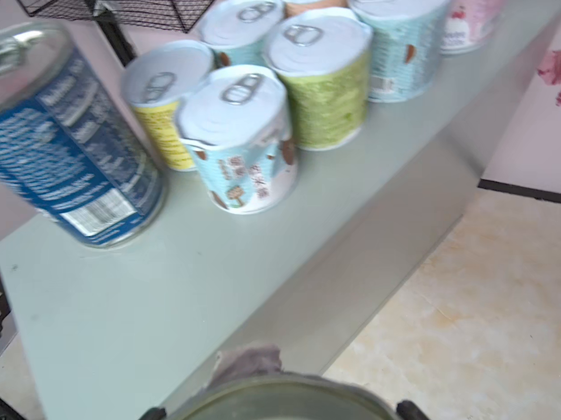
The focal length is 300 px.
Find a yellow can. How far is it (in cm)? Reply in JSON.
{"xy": [163, 76], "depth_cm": 22.7}
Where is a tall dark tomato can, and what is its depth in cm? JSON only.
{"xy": [19, 102], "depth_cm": 14.5}
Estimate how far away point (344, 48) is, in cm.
20.1
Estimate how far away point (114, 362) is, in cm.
19.0
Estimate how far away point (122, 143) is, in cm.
19.8
